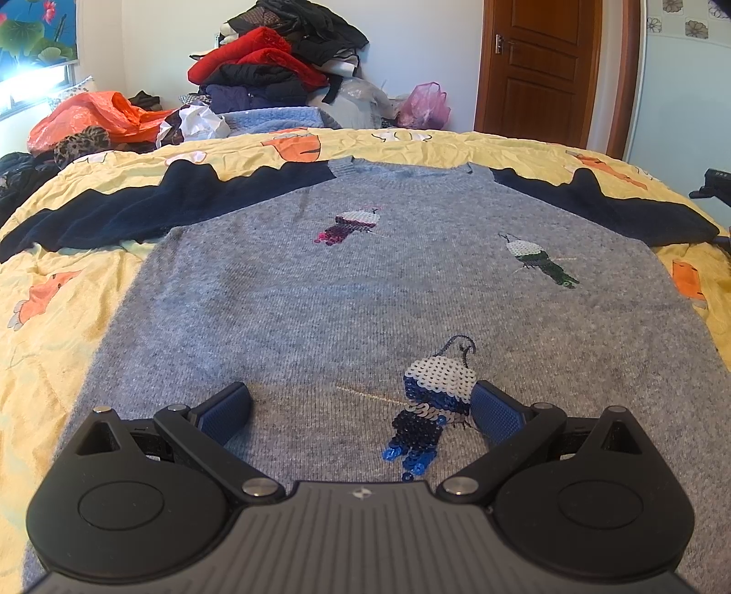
Operator: Range to the brown wooden door at (544, 69)?
Robot: 1632 mm.
Operator: Estimate the distance from the camera to the blue sequin bird at (430, 411).
Robot: 135 mm.
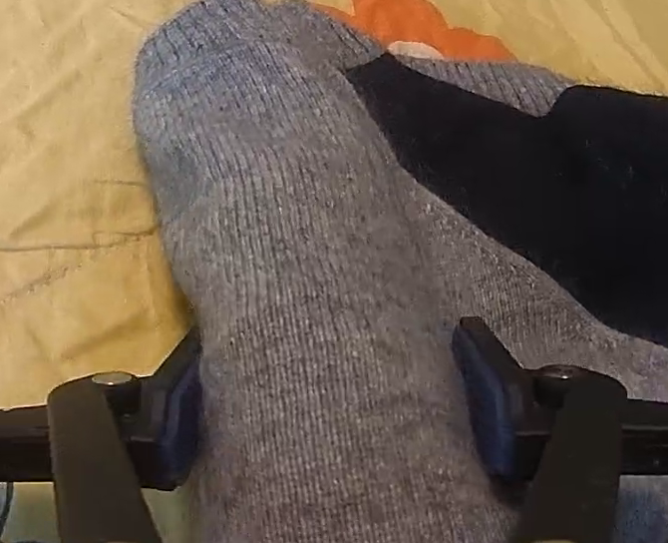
Operator: Range to the spot at pixel (650, 69)?
Robot: 310 mm.
Operator: Estimate the distance from the camera to the spot at pixel (205, 55).
Robot: 160 mm.
